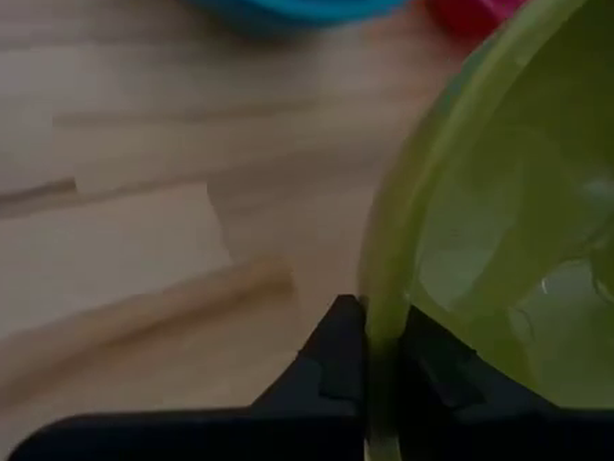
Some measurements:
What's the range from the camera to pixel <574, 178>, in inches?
Around 4.7 inches.
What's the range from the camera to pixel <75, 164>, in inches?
Around 7.6 inches.
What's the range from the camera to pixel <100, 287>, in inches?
Around 7.4 inches.
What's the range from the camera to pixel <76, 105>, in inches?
Around 7.8 inches.
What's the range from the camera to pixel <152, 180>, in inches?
Around 8.1 inches.
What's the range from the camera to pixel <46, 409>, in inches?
Around 6.8 inches.
